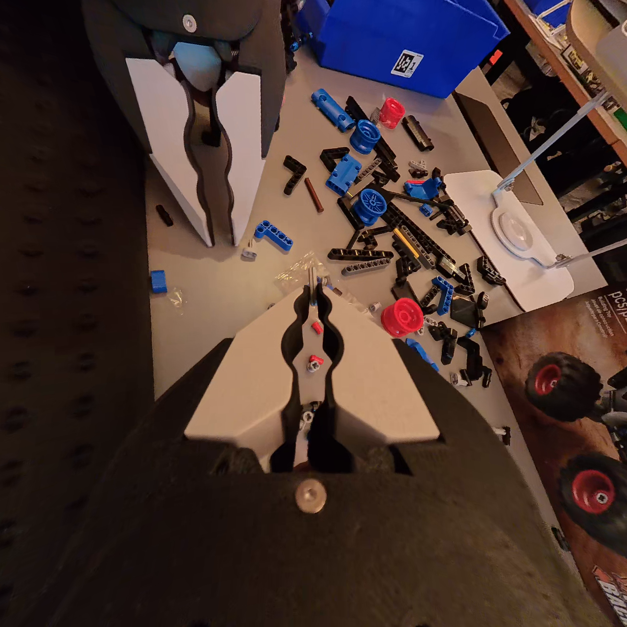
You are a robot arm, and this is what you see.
Measure the surface at column 116, row 214 to the thin grey axle at column 311, row 276, straight line.
(A) 28.6cm (B) 13.0cm (C) 5.9cm (D) 2.7cm
Answer:
(B) 13.0cm
Between the surface at column 143, row 408 and the surface at column 16, row 192, how far is it?
(A) 24.1cm (B) 14.0cm
Answer:
(B) 14.0cm
What depth does the camera see the thin grey axle at column 311, row 276 at?
(A) 15.1cm (B) 10.3cm
Answer:
(A) 15.1cm
Can you tell how far the surface at column 143, row 299 is from the camera?
(A) 34.1cm (B) 16.1cm
Answer:
(B) 16.1cm
Which has the larger depth value, the surface at column 16, row 192 or the surface at column 448, row 165?
(A) the surface at column 16, row 192 (B) the surface at column 448, row 165
Answer:
(B) the surface at column 448, row 165
